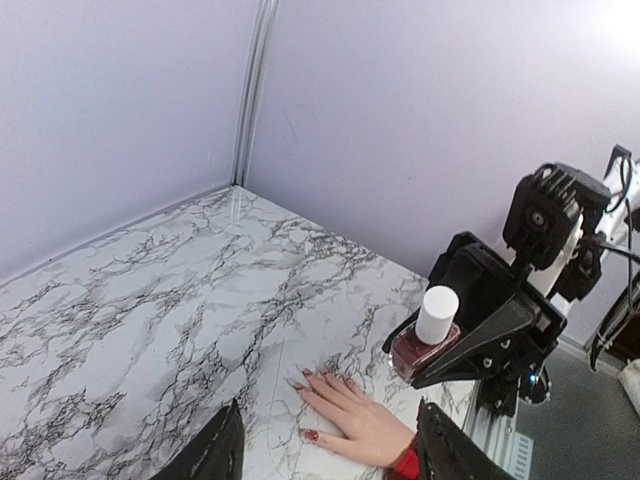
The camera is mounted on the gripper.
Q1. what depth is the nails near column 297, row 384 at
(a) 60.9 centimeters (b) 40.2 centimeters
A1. (b) 40.2 centimeters

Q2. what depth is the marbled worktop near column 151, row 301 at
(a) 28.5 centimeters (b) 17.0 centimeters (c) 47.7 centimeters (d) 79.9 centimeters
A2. (c) 47.7 centimeters

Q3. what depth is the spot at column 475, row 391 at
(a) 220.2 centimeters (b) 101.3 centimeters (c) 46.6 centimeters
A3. (c) 46.6 centimeters

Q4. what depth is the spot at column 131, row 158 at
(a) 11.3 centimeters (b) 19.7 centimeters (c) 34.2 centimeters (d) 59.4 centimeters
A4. (d) 59.4 centimeters

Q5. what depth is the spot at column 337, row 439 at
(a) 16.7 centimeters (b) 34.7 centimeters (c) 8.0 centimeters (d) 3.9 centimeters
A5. (b) 34.7 centimeters

